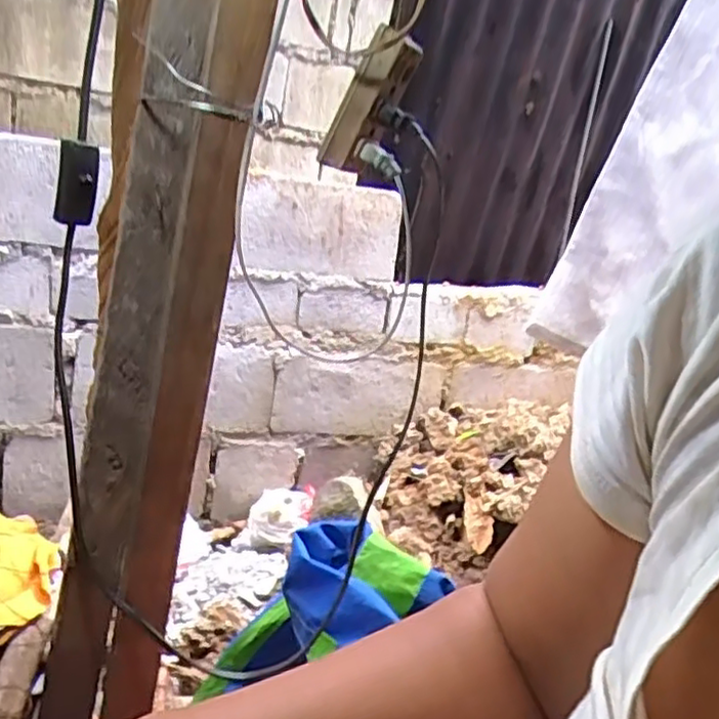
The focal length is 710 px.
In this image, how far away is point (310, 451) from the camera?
1559mm

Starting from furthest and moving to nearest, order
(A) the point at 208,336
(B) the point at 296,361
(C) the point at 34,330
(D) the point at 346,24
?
(D) the point at 346,24 → (B) the point at 296,361 → (C) the point at 34,330 → (A) the point at 208,336

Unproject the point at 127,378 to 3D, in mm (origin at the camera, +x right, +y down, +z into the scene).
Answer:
(-181, 15, 552)

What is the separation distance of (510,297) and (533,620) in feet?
4.54

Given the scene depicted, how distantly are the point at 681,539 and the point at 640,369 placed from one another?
61mm

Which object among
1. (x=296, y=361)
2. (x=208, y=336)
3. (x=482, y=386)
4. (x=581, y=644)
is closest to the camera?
(x=581, y=644)

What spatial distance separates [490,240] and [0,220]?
1119 millimetres

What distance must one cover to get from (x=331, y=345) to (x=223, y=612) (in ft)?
1.93

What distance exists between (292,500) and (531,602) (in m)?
1.19

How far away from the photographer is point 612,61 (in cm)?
165.8

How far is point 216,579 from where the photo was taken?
4.255 ft

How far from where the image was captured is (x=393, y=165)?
0.52m

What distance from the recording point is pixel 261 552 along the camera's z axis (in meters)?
1.40

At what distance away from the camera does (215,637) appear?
1191 mm

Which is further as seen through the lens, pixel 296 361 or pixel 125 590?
pixel 296 361

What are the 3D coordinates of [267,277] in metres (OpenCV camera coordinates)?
(-0.188, -0.169, 1.453)

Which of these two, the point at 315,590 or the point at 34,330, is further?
the point at 34,330

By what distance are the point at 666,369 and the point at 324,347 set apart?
128.4 cm

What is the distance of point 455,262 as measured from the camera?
1782mm

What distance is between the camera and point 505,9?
59.49 inches

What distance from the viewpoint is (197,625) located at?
1199 mm

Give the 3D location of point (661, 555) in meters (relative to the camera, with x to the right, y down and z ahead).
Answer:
(0.104, 0.068, 0.244)

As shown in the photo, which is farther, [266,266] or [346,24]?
[346,24]
